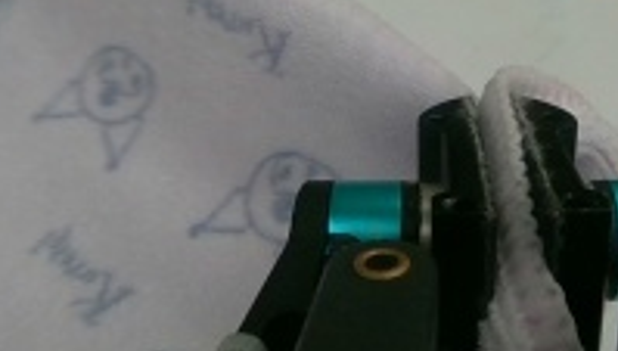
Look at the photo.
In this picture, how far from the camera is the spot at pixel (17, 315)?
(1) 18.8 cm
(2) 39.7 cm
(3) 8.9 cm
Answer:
1
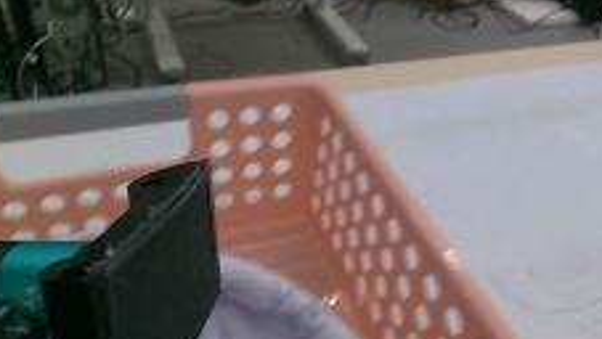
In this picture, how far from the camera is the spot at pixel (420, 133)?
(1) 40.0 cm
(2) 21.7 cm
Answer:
1
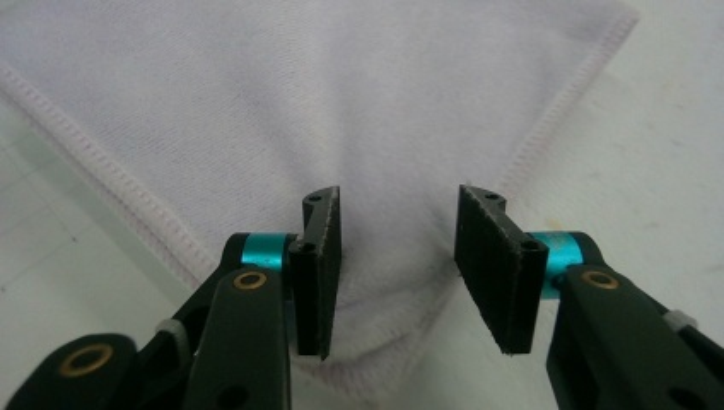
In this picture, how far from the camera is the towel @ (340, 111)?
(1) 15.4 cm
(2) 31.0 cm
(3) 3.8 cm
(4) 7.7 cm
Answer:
1
